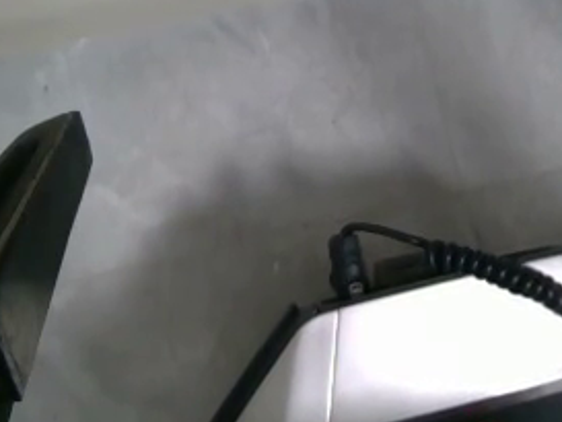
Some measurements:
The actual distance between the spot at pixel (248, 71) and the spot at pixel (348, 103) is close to 0.115 m.
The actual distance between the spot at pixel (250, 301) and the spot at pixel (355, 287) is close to 0.221 m.
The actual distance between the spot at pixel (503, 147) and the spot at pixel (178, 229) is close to 0.365 m.
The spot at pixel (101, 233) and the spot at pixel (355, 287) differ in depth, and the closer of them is the spot at pixel (355, 287).
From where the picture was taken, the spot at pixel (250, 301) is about 0.713 m away.
